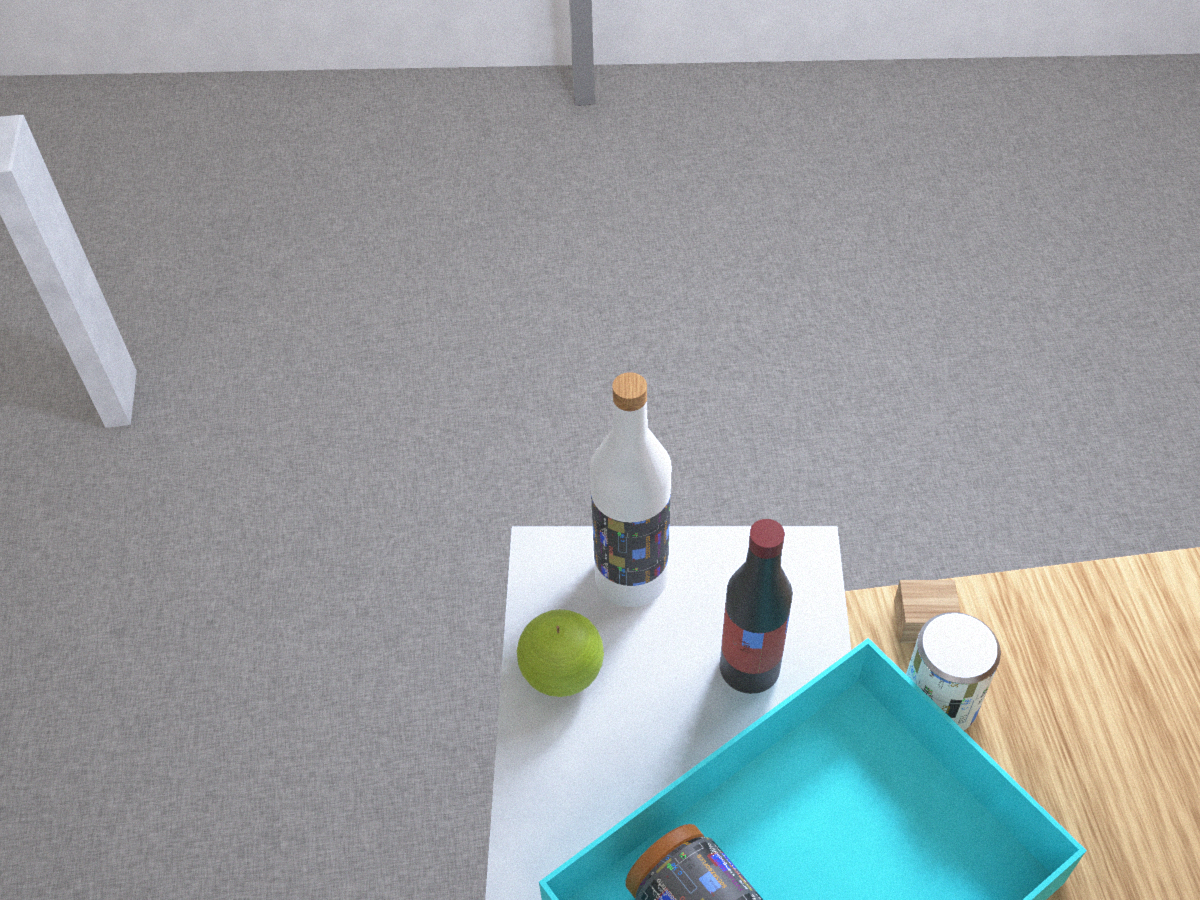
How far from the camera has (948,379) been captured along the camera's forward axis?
106.26 inches

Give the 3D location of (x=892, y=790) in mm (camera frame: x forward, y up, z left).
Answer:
(1238, -315, -270)

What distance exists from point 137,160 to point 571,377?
1259 mm

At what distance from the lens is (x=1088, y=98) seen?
324.5cm

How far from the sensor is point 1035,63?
3336 mm

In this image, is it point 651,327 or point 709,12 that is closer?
point 651,327

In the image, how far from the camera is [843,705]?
1293 millimetres

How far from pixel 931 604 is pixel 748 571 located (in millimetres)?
246

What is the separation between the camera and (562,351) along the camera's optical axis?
277.1 centimetres

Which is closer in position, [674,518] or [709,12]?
[674,518]

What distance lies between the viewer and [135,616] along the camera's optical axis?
7.864ft

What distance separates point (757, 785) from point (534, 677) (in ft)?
0.756

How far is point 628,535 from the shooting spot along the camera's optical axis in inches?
49.98

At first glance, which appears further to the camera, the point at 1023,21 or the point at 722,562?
the point at 1023,21

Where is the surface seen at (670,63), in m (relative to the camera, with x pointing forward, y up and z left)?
(3.371, 0.972, -0.177)

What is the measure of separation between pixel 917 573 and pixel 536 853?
1365 mm

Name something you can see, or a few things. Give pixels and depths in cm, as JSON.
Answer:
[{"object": "block", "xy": [922, 604], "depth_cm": 131.9}, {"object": "bottle", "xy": [630, 502], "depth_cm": 122.8}]

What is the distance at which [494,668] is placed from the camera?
7.594 feet
